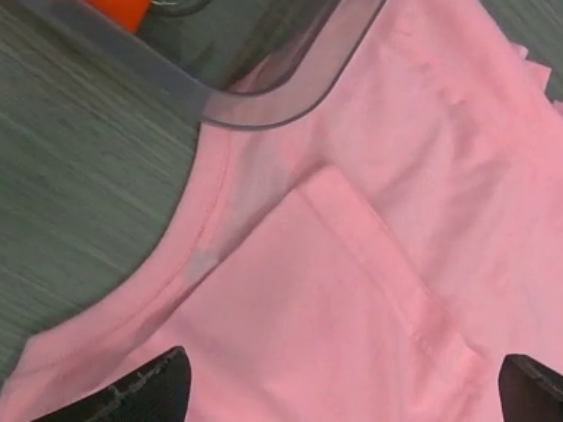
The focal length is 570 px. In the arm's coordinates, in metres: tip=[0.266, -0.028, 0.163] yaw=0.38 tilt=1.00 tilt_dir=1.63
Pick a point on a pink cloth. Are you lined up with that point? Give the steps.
Pink cloth: pixel (350, 269)
Going straight down, the gripper lands at: (221, 344)
Gap right in the picture ≈ 0.072 m
Gap up in the picture ≈ 0.039 m
Picture right, in the arm's axes = (cos(yaw), sin(yaw)) = (cos(0.38), sin(0.38)) = (0.929, 0.371)
Picture up, in the arm's axes = (-sin(yaw), cos(yaw)) = (-0.371, 0.929)
Move = gap right × picture right + gap up × picture up = 0.072 × (0.929, 0.371) + 0.039 × (-0.371, 0.929) = (0.052, 0.063) m
Target = tip + move = (0.266, -0.028) + (0.052, 0.063) = (0.318, 0.035) m
Distance to move = √(0.052² + 0.063²) = 0.082 m
Lined up (within 0.02 m)? 0.082 ≥ 0.02, so no
